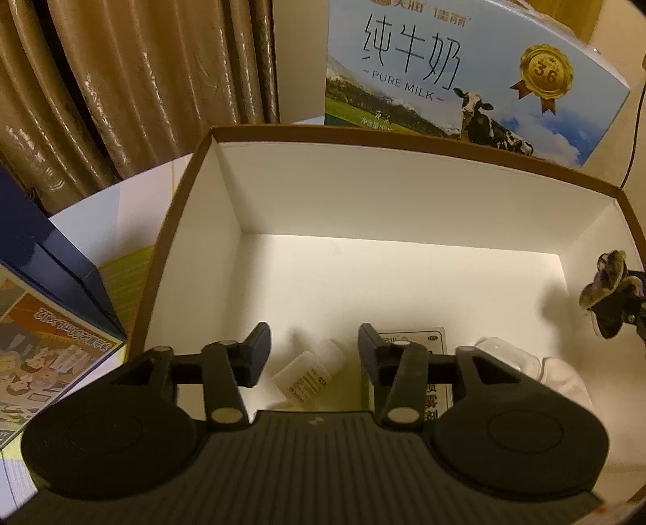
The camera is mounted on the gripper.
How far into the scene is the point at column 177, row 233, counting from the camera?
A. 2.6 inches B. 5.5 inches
B

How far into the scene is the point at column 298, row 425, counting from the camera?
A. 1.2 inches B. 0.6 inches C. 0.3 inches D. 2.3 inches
D

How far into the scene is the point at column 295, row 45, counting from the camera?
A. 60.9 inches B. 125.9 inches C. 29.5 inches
C

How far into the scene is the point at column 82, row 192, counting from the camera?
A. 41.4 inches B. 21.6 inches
A

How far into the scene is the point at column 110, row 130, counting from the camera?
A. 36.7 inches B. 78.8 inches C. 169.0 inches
A

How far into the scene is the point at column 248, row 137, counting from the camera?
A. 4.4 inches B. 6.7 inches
B

